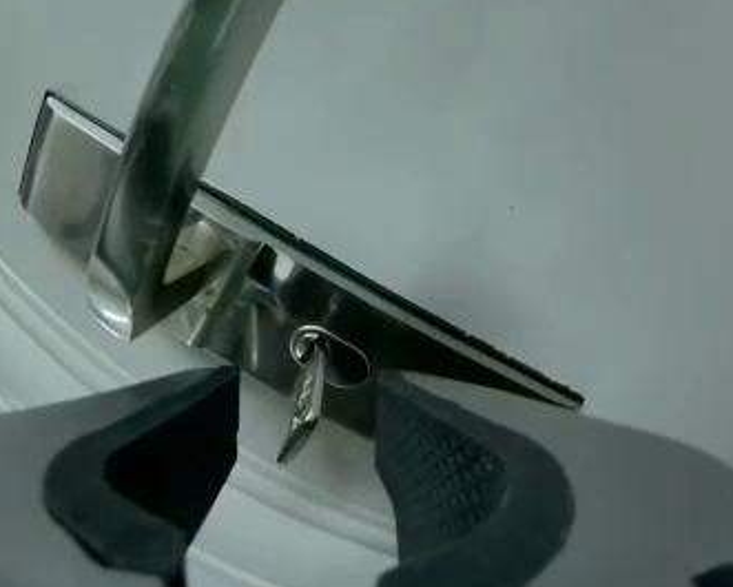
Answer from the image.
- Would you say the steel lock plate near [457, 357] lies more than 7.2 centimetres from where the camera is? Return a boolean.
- True
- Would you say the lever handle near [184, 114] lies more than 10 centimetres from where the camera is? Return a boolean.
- False
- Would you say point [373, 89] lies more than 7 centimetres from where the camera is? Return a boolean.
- True
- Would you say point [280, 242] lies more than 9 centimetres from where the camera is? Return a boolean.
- True
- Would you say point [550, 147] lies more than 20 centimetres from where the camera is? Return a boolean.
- False
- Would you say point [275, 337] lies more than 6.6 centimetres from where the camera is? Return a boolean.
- True
